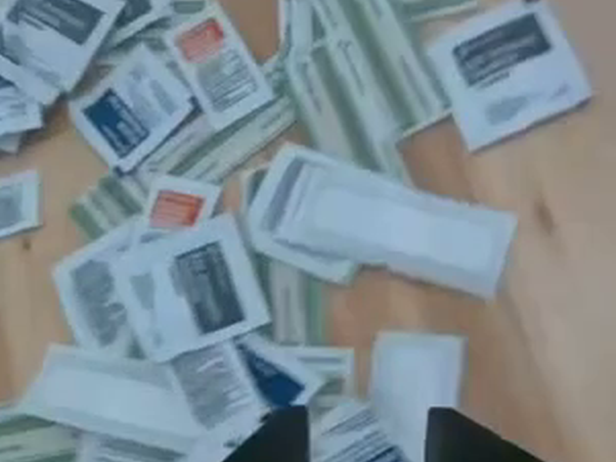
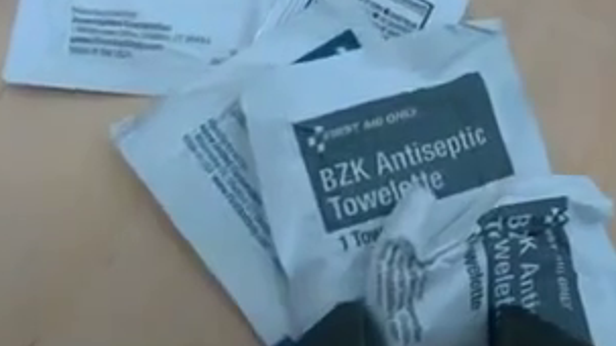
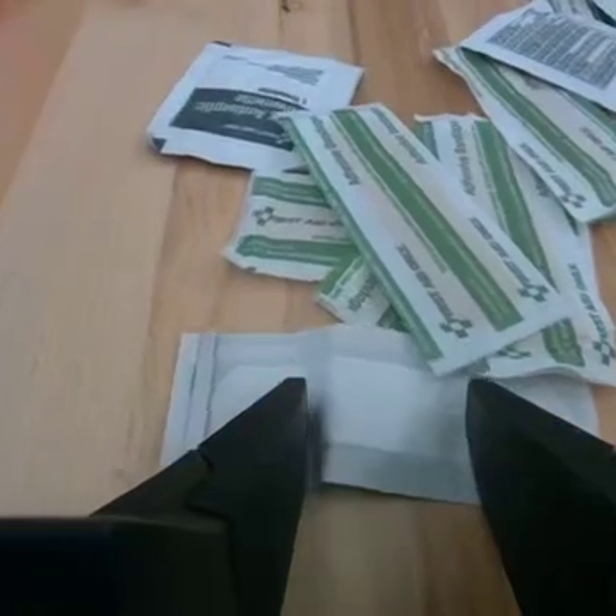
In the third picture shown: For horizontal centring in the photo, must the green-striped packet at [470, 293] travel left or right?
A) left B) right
A
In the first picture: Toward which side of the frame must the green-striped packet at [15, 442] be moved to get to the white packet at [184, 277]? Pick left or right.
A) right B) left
A
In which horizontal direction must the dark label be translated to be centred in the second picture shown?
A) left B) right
A
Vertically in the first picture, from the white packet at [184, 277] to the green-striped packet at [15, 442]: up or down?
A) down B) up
A
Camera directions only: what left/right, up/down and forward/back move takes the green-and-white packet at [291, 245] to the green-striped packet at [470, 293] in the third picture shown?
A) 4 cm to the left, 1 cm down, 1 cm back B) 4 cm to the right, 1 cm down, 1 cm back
B
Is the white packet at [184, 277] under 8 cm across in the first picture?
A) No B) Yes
B
